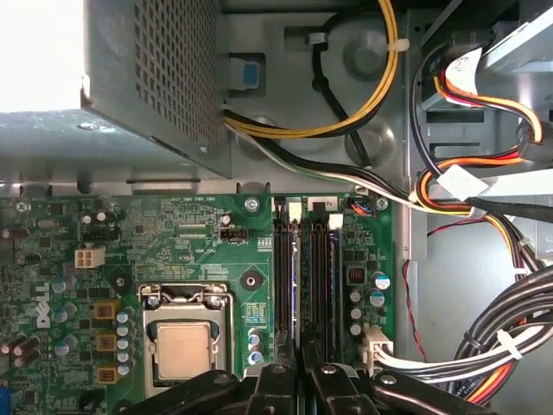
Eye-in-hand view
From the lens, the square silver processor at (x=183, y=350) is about 19.0 centimeters away.
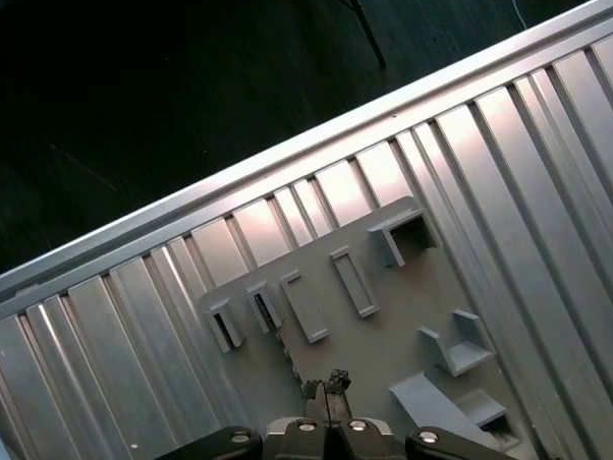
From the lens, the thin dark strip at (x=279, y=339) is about 33.5 centimeters away.
